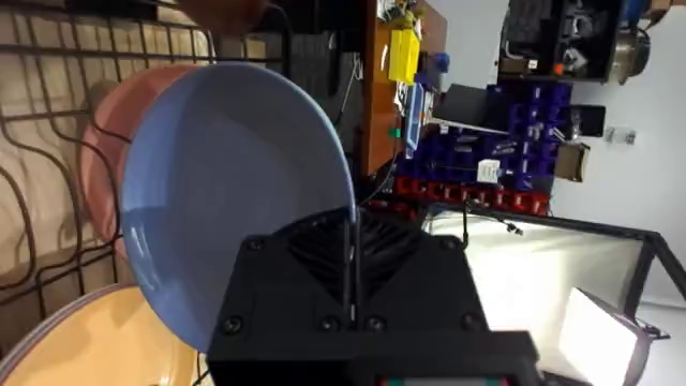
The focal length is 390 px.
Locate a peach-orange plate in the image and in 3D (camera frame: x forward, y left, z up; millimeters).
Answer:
(75, 343), at (261, 182, -105)

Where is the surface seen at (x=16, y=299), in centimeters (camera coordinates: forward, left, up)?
(25.9, 21.9, -7.5)

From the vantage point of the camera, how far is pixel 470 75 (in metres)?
3.71

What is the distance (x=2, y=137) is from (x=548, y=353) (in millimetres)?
2994

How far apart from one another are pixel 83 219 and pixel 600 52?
14.130ft

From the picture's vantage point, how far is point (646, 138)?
12.672 feet

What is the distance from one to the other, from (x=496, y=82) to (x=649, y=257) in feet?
7.00

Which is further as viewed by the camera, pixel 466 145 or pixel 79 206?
pixel 466 145

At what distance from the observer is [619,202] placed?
160.69 inches

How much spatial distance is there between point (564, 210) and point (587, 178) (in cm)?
41.6

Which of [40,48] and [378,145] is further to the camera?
[378,145]

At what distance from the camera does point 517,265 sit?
246.5 centimetres

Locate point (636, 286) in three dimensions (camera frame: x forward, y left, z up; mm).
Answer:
(2318, -1710, -590)

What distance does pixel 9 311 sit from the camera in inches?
10.09

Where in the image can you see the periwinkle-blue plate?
(226, 182)

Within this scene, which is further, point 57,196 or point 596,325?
point 596,325

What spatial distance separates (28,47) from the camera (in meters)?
0.25

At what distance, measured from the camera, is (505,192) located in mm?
4275

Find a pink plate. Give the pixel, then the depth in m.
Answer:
(100,161), 0.282 m

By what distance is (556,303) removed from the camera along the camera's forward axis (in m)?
2.46
